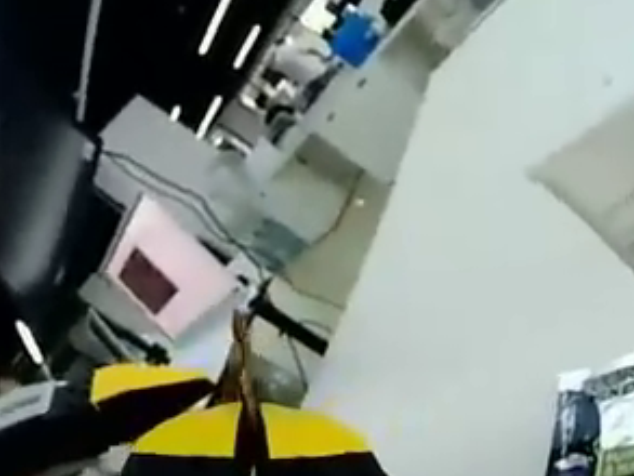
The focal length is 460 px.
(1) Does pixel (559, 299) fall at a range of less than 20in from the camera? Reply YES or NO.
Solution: YES
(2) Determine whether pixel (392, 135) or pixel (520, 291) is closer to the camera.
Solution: Closer: pixel (520, 291)
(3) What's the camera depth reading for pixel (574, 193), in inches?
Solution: Around 5.1in.
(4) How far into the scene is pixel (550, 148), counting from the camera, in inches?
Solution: Pixel (550, 148) sits about 18.3in away.
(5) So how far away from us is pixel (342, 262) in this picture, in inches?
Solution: It's roughly 128.3in from the lens.
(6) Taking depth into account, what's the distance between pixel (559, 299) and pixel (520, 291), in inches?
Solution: My estimate is 2.1in.
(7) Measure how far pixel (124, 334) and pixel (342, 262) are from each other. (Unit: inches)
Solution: Roughly 80.6in.
